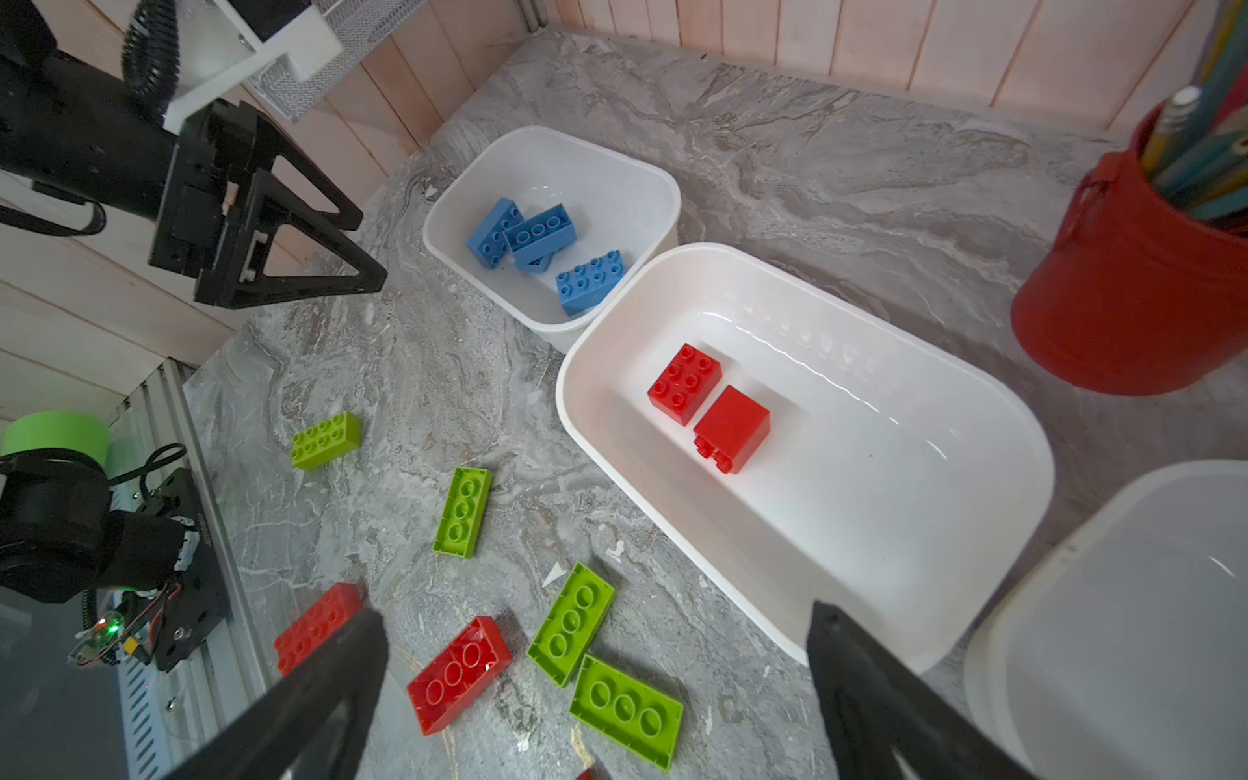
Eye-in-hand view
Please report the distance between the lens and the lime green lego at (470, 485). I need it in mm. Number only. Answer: 362
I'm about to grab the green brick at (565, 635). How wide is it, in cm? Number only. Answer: 3.3
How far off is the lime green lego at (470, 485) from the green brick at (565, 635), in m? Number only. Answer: 0.137
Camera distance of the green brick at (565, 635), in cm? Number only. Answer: 28.8
